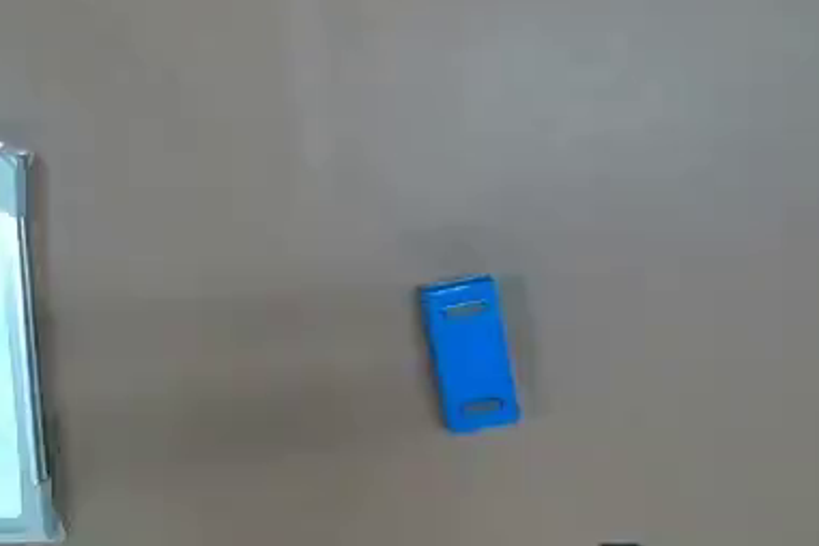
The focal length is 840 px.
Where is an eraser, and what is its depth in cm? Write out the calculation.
Location: (469, 357)
Endpoints: (457, 281), (483, 429)
Size in the image = sqrt((483 - 457)**2 + (429 - 281)**2) = 150 px
Physical size ~ 11.0 cm
Depth = focal length * physical size / size in the image = 840 * 11.0 / 150 = 61.6 cm
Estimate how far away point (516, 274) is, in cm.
62.5
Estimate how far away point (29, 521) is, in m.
0.635
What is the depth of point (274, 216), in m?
0.622
